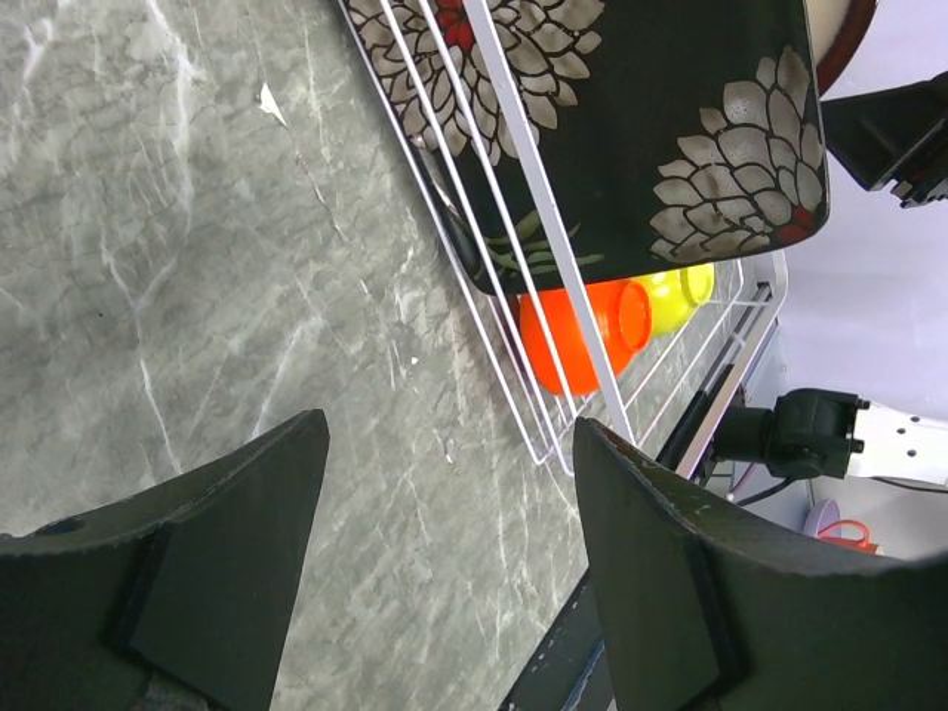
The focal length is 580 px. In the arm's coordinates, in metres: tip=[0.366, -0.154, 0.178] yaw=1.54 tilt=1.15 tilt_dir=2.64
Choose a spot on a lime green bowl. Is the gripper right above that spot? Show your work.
Lime green bowl: pixel (679, 292)
Spot straight below the gripper: (203, 413)
Gap right in the picture ~ 0.326 m
Gap up in the picture ~ 0.094 m
Picture right, in the arm's axes = (cos(yaw), sin(yaw)) = (cos(1.54), sin(1.54)) = (0.031, 1.000)
Picture up, in the arm's axes = (-sin(yaw), cos(yaw)) = (-1.000, 0.031)
Move = gap right * picture right + gap up * picture up = 0.326 * (0.031, 1.000) + 0.094 * (-1.000, 0.031) = (-0.084, 0.329) m
Target = tip + move = (0.366, -0.154) + (-0.084, 0.329) = (0.282, 0.175) m
Length of the move = sqrt((-0.084)**2 + 0.329**2) = 0.340 m
Lined up (within 0.02 m)? 0.340 >= 0.02, so no
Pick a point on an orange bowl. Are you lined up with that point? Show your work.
Orange bowl: pixel (619, 302)
Spot straight below the gripper: (203, 413)
Gap right in the picture ~ 0.242 m
Gap up in the picture ~ 0.074 m
Picture right, in the arm's axes = (cos(yaw), sin(yaw)) = (cos(1.54), sin(1.54)) = (0.031, 1.000)
Picture up, in the arm's axes = (-sin(yaw), cos(yaw)) = (-1.000, 0.031)
Move = gap right * picture right + gap up * picture up = 0.242 * (0.031, 1.000) + 0.074 * (-1.000, 0.031) = (-0.066, 0.244) m
Target = tip + move = (0.366, -0.154) + (-0.066, 0.244) = (0.300, 0.090) m
Length of the move = sqrt((-0.066)**2 + 0.244**2) = 0.253 m
Lined up (within 0.02 m)? 0.253 >= 0.02, so no
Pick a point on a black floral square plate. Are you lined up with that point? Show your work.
Black floral square plate: pixel (673, 110)
Spot straight below the gripper: (203, 413)
Gap right in the picture ~ 0.126 m
Gap up in the picture ~ 0.132 m
Picture right, in the arm's axes = (cos(yaw), sin(yaw)) = (cos(1.54), sin(1.54)) = (0.031, 1.000)
Picture up, in the arm's axes = (-sin(yaw), cos(yaw)) = (-1.000, 0.031)
Move = gap right * picture right + gap up * picture up = 0.126 * (0.031, 1.000) + 0.132 * (-1.000, 0.031) = (-0.128, 0.130) m
Target = tip + move = (0.366, -0.154) + (-0.128, 0.130) = (0.238, -0.024) m
Length of the move = sqrt((-0.128)**2 + 0.130**2) = 0.182 m
Lined up (within 0.02 m)? 0.182 >= 0.02, so no
